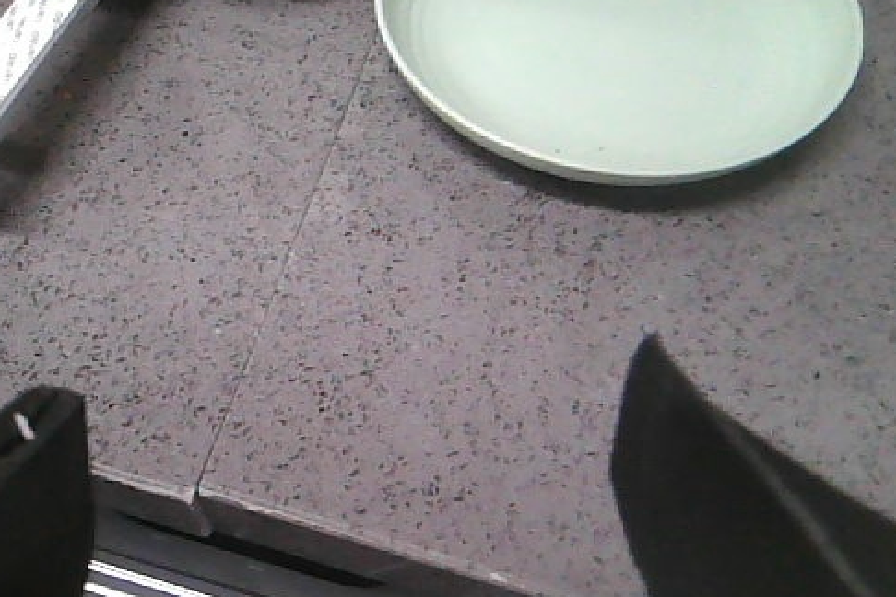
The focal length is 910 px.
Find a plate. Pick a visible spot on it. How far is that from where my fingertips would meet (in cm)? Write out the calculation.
Where the fingertips would meet: at (351, 446), depth ≈ 11.7 cm
Plate: at (618, 21), depth ≈ 40.6 cm
Ahead = object depth − fingertip depth = 40.6 − 11.7 = 28.9 cm
Right of the fingertips ≈ 12.6 cm
Down from the fingertips ≈ -11.1 cm
Distance = √(ahead² + right² + down²) = √(28.9² + 12.6² + (-11.1)²) = 33.4 cm
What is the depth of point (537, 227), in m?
0.35
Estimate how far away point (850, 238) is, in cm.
33.7
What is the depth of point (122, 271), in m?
0.34
